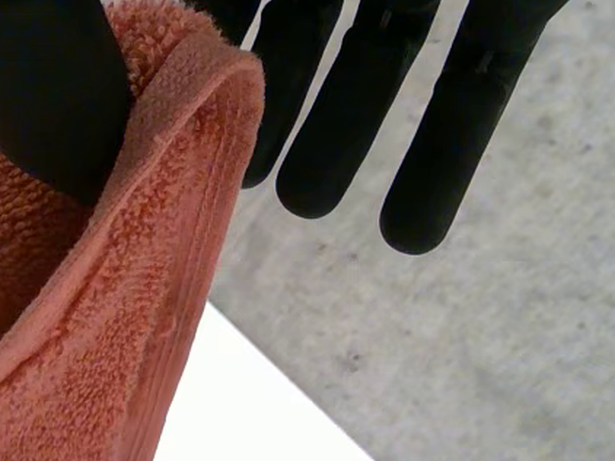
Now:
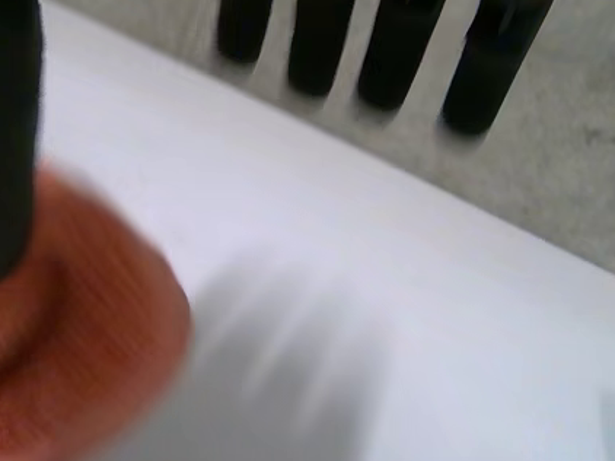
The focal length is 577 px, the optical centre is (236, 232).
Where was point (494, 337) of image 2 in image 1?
out of view
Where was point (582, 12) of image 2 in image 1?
[525, 367]
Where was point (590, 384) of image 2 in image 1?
out of view
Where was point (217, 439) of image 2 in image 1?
out of view
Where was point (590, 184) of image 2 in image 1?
out of view
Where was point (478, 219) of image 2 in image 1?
out of view
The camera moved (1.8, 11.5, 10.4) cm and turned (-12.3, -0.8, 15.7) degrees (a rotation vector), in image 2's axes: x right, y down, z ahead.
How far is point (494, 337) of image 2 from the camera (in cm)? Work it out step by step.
Match in image 1: out of view, so can't triangulate
Estimated depth ≈ 34.4 cm
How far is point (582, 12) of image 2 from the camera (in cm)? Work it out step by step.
Match in image 1: (525, 367)
Lens distortion: small
Corrected for the turn = (525, 367) rotated by (12.3, 0.8, -15.7) degrees = (540, 160)
Shift in y = 160 − 12 = 148 px
Pixels from centre = 160 − 232 = -72 px
Depth = (focal length × move down − pixels from centre × move ahead) ÷ shift = (577 × 11.5 − (-72) × 10.4) ÷ 148 = (6635.5 − (-748.8)) ÷ 148 = 7384.3 ÷ 148 = 49.9 cm
